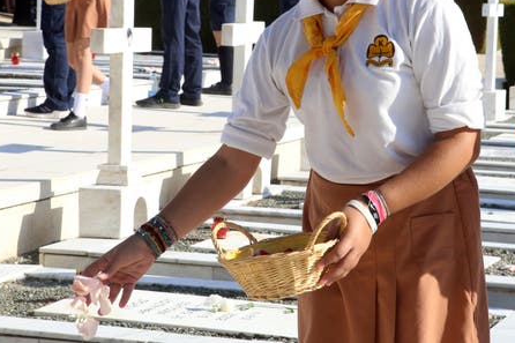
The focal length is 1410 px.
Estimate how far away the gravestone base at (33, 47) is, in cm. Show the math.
Edges: (33, 30), (33, 61)
Actual span ~ 33.3 cm
Span in the image = 61 - 30 = 31 px
Depth = focal length * actual span / span in the image = 1410 * 33.3 / 31 = 1514.6 cm
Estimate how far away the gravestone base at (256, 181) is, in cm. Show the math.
Edges: (270, 158), (241, 200)
Actual span ~ 30.4 cm
Span in the image = sqrt((270 - 241)**2 + (200 - 158)**2) = 51 px
Depth = focal length * actual span / span in the image = 1410 * 30.4 / 51 = 840.5 cm
